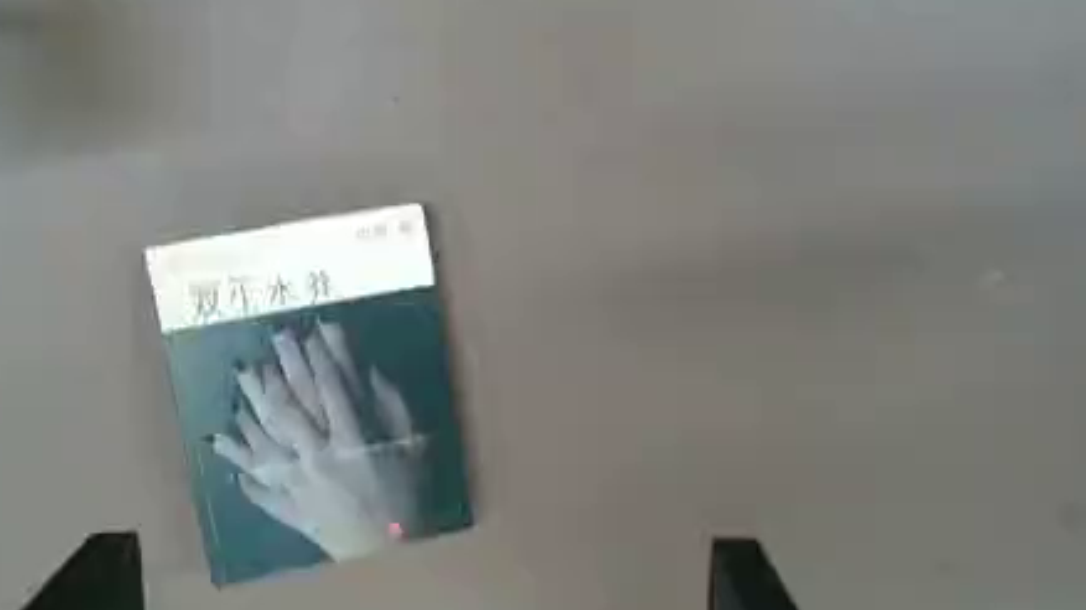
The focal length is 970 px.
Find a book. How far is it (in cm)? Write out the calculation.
Location: (306, 326)
Endpoints: (283, 225), (346, 558)
Span in the image = sqrt((346 - 283)^2 + (558 - 225)^2) = 339 px
Physical span: about 21.0 cm
Distance from the camera = focal length * physical span / span in the image = 970 * 21.0 / 339 = 60.1 cm
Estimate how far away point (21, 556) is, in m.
0.63
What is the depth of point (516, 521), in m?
0.63
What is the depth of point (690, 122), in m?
0.58
